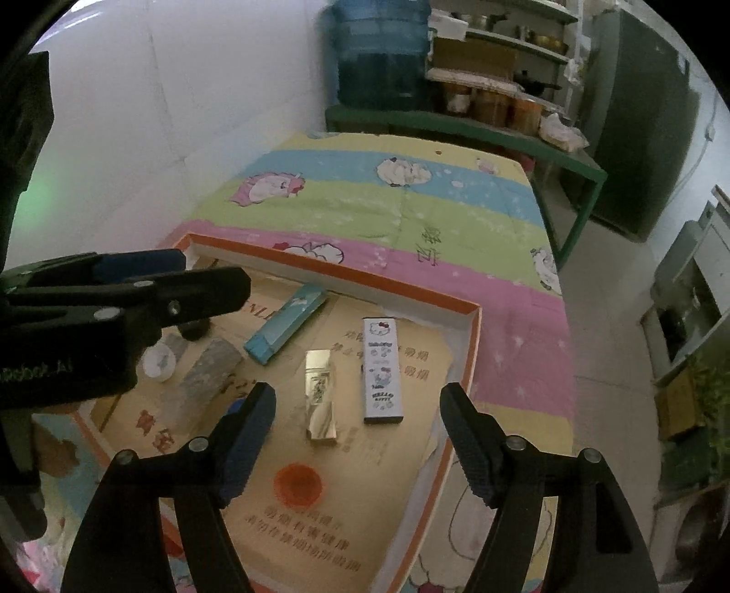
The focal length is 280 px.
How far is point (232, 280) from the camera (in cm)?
10.5
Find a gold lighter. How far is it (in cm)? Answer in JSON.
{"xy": [320, 395], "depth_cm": 16.6}
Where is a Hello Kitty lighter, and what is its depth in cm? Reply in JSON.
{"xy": [383, 370], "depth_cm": 18.4}
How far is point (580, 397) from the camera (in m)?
0.66
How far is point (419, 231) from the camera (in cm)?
29.5
